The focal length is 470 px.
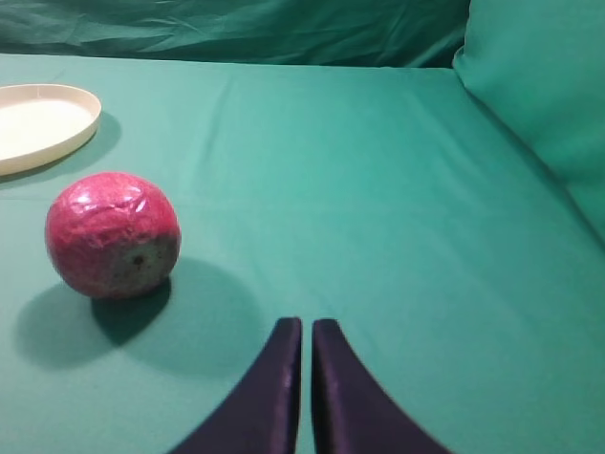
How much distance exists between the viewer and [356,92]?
595mm

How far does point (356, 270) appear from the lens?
13.23 inches

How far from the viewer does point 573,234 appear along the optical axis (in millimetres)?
373

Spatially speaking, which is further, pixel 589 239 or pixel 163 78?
pixel 163 78

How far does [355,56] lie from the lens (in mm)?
728

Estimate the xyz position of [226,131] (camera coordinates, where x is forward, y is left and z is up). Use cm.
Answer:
(50.4, 8.2, 10.2)

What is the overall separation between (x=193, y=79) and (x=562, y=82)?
0.430m

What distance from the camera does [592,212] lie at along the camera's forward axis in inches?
14.93

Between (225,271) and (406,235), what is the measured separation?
143 mm

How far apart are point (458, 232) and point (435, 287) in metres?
0.068

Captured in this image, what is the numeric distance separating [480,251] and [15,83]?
0.588m

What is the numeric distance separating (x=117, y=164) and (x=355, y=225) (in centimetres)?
23.3

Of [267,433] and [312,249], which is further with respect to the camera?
[312,249]

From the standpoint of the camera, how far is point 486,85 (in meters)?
0.558

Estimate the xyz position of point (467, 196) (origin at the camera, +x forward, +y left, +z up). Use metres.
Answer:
(0.412, -0.144, 0.027)

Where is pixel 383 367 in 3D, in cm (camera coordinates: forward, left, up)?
(27.4, -4.7, -8.1)

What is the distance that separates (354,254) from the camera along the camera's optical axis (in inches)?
13.76

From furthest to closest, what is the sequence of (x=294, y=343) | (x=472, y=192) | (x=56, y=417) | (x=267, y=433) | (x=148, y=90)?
(x=148, y=90), (x=472, y=192), (x=56, y=417), (x=294, y=343), (x=267, y=433)

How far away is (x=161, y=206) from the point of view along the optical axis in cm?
28.7

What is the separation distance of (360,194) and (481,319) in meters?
0.154

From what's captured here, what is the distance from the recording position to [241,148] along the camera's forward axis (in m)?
0.474

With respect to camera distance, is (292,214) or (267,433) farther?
(292,214)

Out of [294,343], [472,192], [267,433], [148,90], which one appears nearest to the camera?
[267,433]
